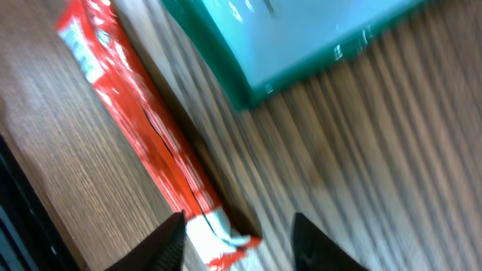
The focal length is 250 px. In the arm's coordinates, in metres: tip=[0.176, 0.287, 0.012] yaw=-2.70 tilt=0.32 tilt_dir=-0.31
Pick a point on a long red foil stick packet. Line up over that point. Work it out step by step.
Long red foil stick packet: at (89, 29)
Spot straight below the gripper: (251, 195)
Offset right in the picture ≈ -0.082 m
Offset up in the picture ≈ 0.079 m
Picture right, in the arm's axes = (cos(yaw), sin(yaw)) = (cos(-2.70), sin(-2.70)) = (-0.904, -0.427)
Picture up, in the arm's axes = (-sin(yaw), cos(yaw)) = (0.427, -0.904)
Move = offset right * picture right + offset up * picture up = -0.082 * (-0.904, -0.427) + 0.079 * (0.427, -0.904) = (0.108, -0.036) m
Goal = tip + move = (0.176, 0.287) + (0.108, -0.036) = (0.284, 0.251) m
Length of the move = sqrt(0.108^2 + (-0.036)^2) = 0.114 m
Lined up before the move (within 0.02 m)? 0.114 >= 0.02, so no
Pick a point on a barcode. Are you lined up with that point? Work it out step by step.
Barcode: at (71, 34)
Spot straight below the gripper: (251, 195)
Offset right in the picture ≈ -0.097 m
Offset up in the picture ≈ 0.078 m
Picture right, in the arm's axes = (cos(yaw), sin(yaw)) = (cos(-2.70), sin(-2.70)) = (-0.904, -0.427)
Picture up, in the arm's axes = (-sin(yaw), cos(yaw)) = (0.427, -0.904)
Move = offset right * picture right + offset up * picture up = -0.097 * (-0.904, -0.427) + 0.078 * (0.427, -0.904) = (0.121, -0.029) m
Goal = tip + move = (0.176, 0.287) + (0.121, -0.029) = (0.297, 0.258) m
Length of the move = sqrt(0.121^2 + (-0.029)^2) = 0.124 m
Lined up (within 0.02 m)? 0.124 >= 0.02, so no
